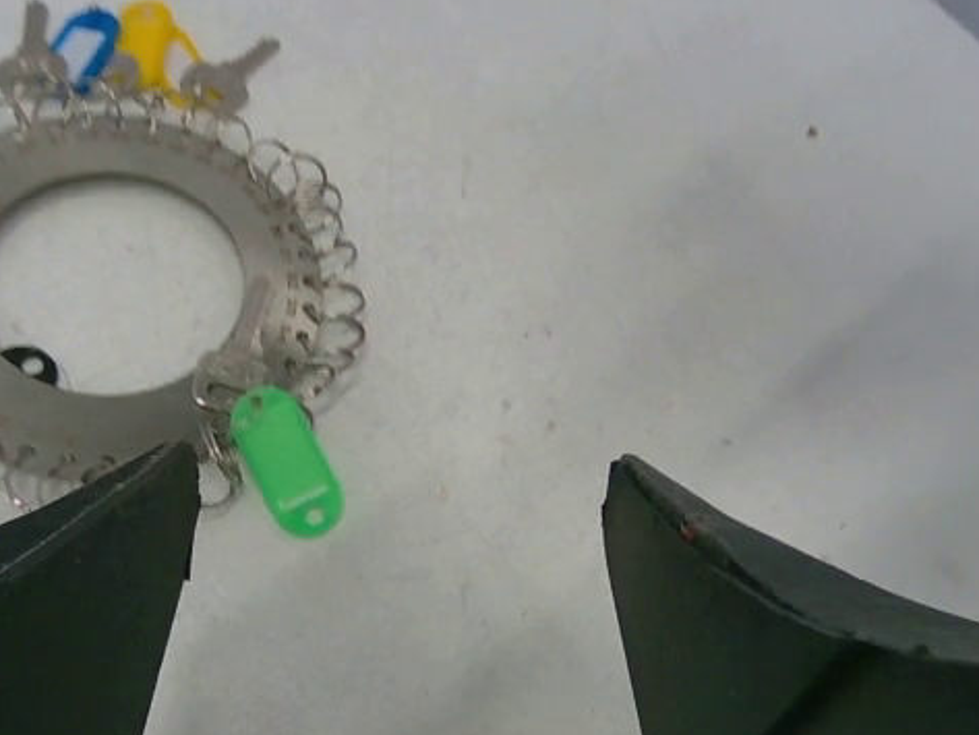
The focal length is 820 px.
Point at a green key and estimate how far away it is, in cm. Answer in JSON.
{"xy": [284, 456], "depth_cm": 24.5}
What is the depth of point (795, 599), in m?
0.081
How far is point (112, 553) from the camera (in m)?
0.112
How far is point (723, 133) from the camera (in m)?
0.394
